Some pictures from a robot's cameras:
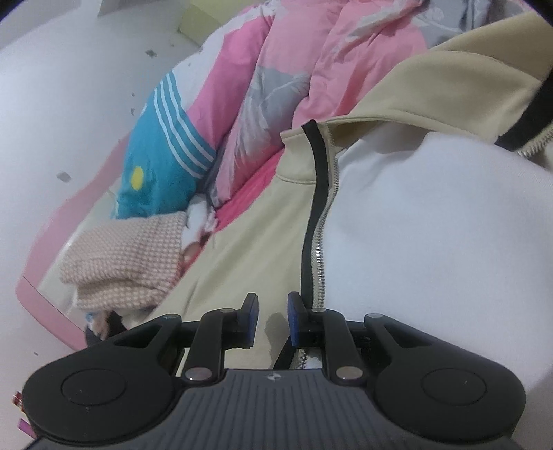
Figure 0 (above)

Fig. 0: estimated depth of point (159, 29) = 60.0in
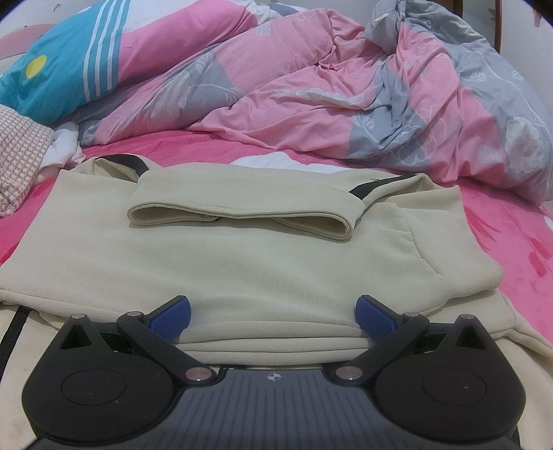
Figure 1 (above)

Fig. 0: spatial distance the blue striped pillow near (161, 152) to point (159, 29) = 80.8in
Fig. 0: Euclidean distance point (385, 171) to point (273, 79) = 12.6in
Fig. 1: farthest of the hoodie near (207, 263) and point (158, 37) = point (158, 37)
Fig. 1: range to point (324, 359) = 4.4in
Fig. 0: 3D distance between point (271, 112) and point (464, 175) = 14.1in
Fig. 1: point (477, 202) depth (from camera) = 11.7in
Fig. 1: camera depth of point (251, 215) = 7.7in
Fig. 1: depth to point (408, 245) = 7.1in
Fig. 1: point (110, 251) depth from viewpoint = 6.5in
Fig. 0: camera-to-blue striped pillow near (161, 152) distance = 20.1in
